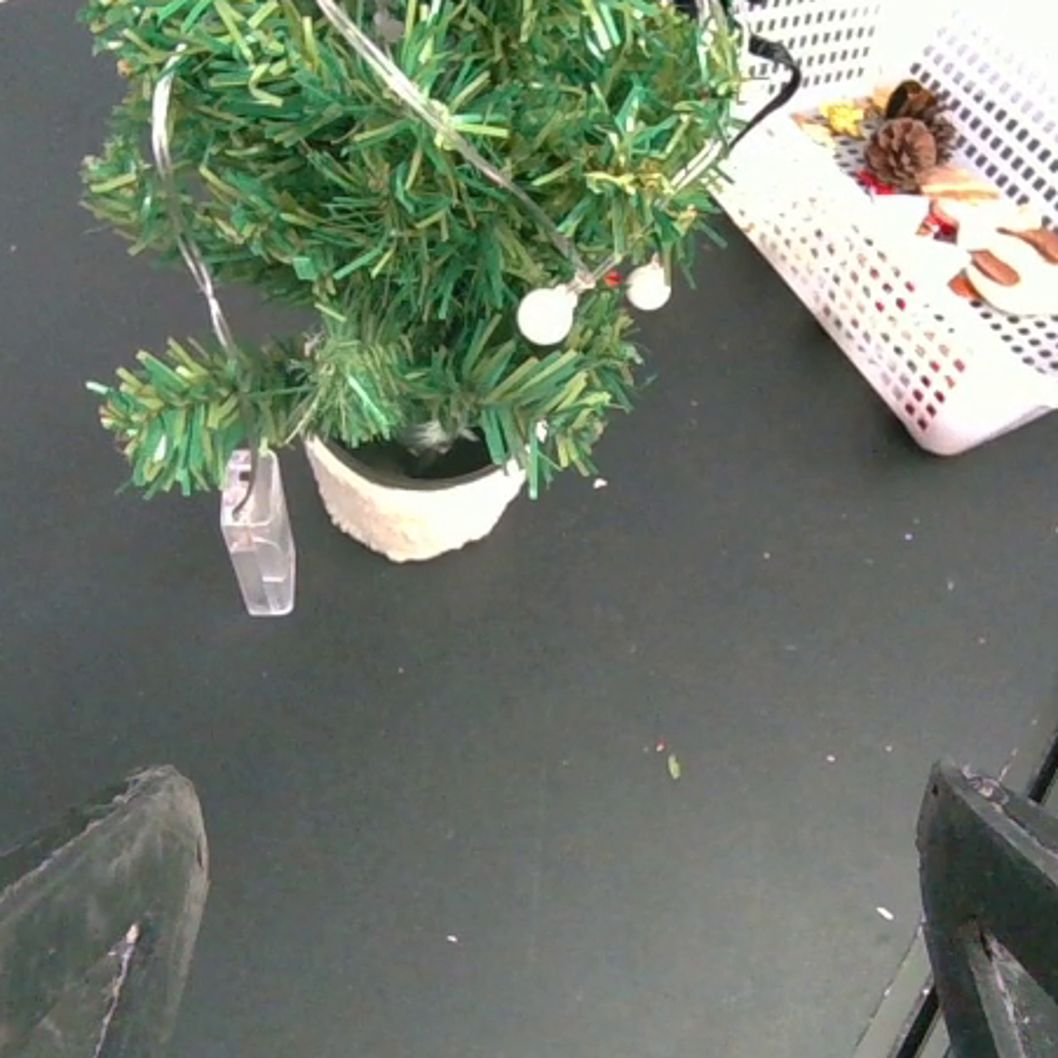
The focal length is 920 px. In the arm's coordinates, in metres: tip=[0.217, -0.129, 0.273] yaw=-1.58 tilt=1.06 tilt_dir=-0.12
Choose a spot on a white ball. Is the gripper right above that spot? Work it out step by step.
White ball: pixel (545, 317)
Going straight down, the gripper lands at: (427, 1033)
Error right in the image ≈ 0.009 m
Error up in the image ≈ 0.160 m
Image right, in the arm's axes = (cos(yaw), sin(yaw)) = (cos(-1.58), sin(-1.58)) = (-0.009, -1.000)
Image up, in the arm's axes = (-sin(yaw), cos(yaw)) = (1.000, -0.009)
Move = error right × image right + error up × image up = 0.009 × (-0.009, -1.000) + 0.160 × (1.000, -0.009) = (0.160, -0.010) m
Goal = tip + move = (0.217, -0.129) + (0.160, -0.010) = (0.377, -0.139) m
Length of the move = √(0.160² + (-0.010)²) = 0.160 m
Lined up (within 0.02 m)? 0.160 ≥ 0.02, so no
